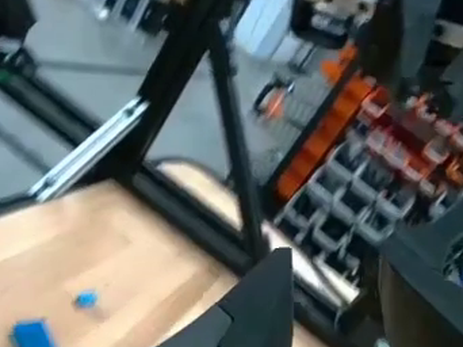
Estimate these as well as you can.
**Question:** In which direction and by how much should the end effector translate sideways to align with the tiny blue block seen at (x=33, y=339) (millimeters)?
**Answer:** left: 193 mm

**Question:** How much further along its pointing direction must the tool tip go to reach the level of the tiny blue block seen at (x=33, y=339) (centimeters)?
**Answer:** ~15.1 cm

